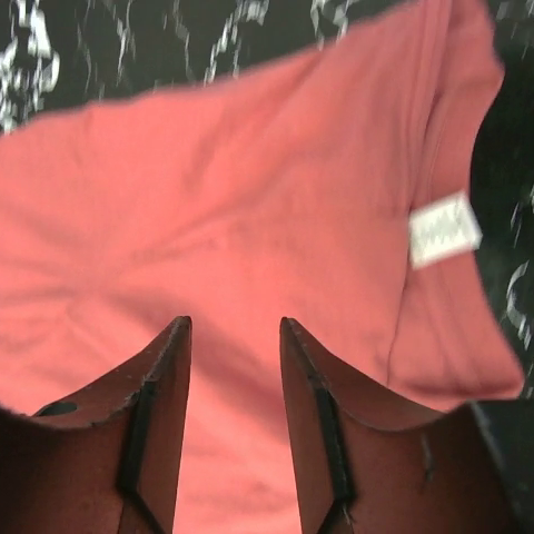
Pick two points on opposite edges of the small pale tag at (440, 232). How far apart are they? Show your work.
Real size: about 2.8 cm
Opposite edges: (431, 204), (449, 256)
Size in pixels = sqrt((449 - 431)^2 + (256 - 204)^2) = 55 px
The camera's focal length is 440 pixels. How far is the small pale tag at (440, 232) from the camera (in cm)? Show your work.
Distance from the camera = focal length * real size / size in pixels = 440 * 2.8 / 55 = 22.4 cm
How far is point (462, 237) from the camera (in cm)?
21.8
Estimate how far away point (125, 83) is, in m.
0.274
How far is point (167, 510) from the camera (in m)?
0.101
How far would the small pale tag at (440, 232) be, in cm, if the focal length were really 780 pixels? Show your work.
Distance from the camera = focal length * real size / size in pixels = 780 * 2.8 / 55 = 39.7 cm
